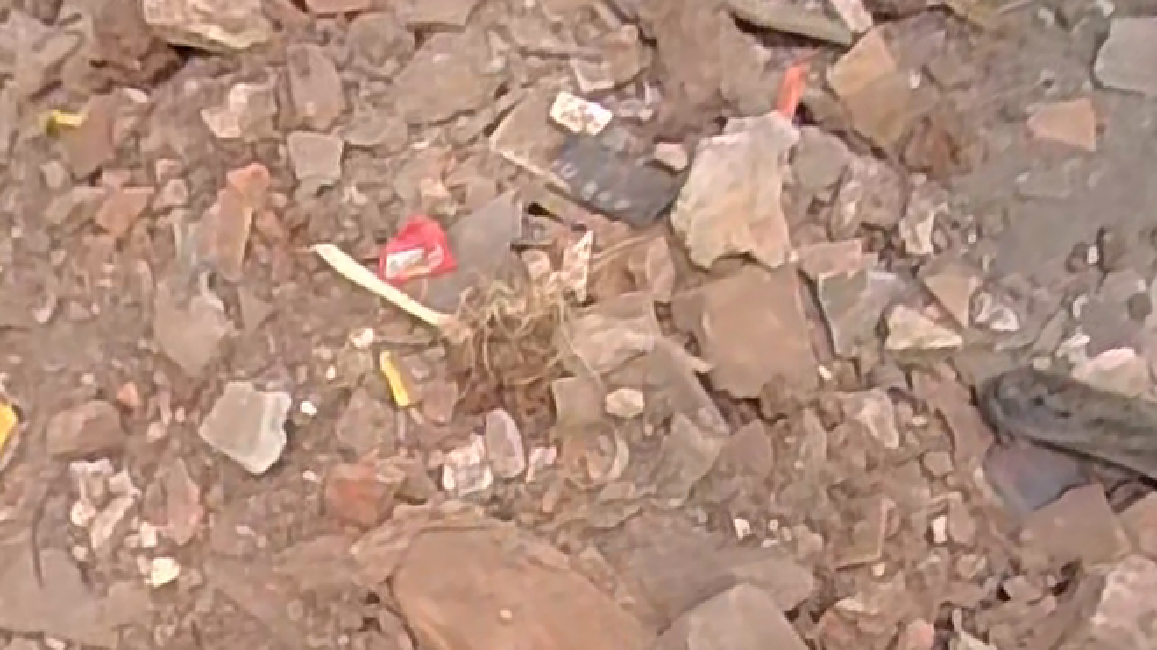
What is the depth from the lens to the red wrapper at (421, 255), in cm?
107.2
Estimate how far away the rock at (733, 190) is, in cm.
111.6
